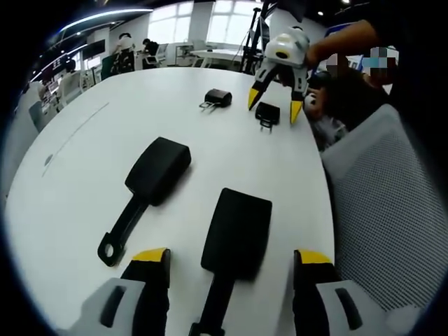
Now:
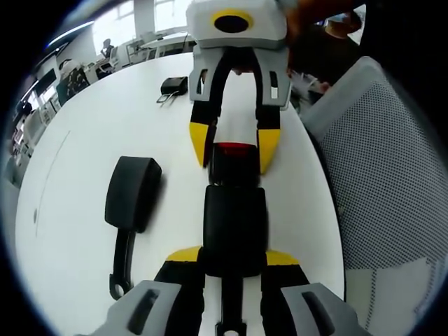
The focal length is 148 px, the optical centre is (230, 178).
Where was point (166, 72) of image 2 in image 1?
[212, 83]
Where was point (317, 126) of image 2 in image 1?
[333, 165]
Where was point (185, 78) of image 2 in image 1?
[228, 94]
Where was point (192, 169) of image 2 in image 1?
[217, 170]
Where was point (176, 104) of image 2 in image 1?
[215, 113]
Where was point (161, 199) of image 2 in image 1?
[182, 185]
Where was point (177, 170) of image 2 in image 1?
[203, 166]
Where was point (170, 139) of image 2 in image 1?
[204, 140]
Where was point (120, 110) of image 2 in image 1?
[163, 101]
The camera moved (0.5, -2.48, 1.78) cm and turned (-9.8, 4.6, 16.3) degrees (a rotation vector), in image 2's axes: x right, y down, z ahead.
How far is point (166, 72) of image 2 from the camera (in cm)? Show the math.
In image 1: (212, 83)
Lens distortion: too large to triangulate
Depth by eye ≈ 30.9 cm
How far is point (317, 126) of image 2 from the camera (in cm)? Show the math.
In image 1: (333, 165)
Lens distortion: too large to triangulate
Depth by eye ≈ 21.2 cm
